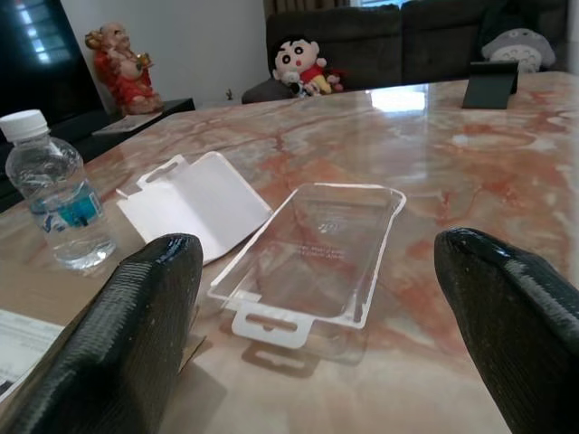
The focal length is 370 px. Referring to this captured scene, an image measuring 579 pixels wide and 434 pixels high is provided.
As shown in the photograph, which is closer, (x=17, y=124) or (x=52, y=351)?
(x=52, y=351)

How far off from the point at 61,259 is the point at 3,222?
205mm

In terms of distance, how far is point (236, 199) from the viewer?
32.6cm

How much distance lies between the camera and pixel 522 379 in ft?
0.217

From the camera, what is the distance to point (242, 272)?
0.278m

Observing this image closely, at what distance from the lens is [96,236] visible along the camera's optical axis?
1.042 feet

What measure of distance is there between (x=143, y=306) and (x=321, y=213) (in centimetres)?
28.2

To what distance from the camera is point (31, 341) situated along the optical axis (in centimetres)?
22.8

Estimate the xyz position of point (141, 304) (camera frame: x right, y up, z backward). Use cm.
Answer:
(-2.6, -1.5, -6.3)

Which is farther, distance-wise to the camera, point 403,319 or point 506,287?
point 403,319

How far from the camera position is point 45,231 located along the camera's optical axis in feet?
0.974

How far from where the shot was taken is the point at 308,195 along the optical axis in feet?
1.235

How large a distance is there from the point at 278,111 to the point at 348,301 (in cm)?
57.4

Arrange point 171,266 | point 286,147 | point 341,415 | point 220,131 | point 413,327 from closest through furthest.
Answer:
point 171,266
point 341,415
point 413,327
point 286,147
point 220,131

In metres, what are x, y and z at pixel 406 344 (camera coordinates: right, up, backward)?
(0.064, -0.072, -0.203)

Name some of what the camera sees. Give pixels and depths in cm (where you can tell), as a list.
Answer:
- white card [195,202]: 32.0 cm
- clear plastic tray [317,249]

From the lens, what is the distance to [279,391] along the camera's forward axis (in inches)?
7.45
